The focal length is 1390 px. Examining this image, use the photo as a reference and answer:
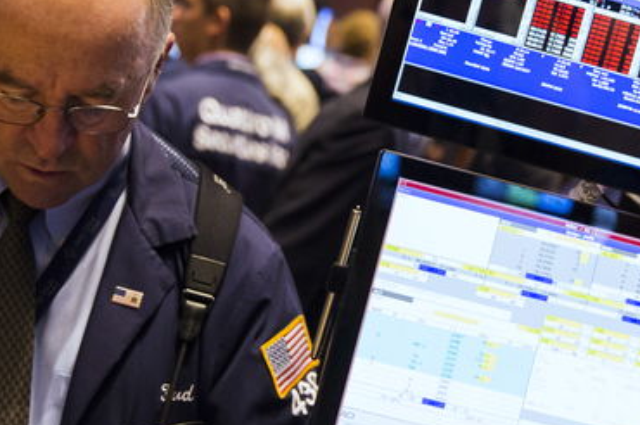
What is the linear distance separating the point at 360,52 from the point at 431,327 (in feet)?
21.0

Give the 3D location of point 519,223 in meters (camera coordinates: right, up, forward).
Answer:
(0.27, -0.02, 1.89)

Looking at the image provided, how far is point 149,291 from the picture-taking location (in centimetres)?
198

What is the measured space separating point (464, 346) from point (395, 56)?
41 cm

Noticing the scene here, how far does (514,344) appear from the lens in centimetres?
191

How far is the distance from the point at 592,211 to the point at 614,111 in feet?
0.47

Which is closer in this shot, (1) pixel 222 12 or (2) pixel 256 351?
(2) pixel 256 351

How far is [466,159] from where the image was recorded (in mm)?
2619

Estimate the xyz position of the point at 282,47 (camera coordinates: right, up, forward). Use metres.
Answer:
(-0.17, 0.77, 6.48)

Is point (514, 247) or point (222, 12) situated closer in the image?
point (514, 247)

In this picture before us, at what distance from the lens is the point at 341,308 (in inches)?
74.8

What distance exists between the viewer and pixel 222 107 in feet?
14.5

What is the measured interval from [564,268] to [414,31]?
387 millimetres

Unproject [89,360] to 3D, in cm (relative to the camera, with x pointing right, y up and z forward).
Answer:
(-31, -20, 193)

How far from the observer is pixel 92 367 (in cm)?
193

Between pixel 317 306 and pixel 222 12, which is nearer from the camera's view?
pixel 317 306

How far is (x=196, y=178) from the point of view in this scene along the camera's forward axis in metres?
2.14

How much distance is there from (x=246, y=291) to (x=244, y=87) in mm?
2571

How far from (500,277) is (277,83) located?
4.50 m

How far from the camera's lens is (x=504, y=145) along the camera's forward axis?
1.91m

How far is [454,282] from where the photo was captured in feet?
6.23
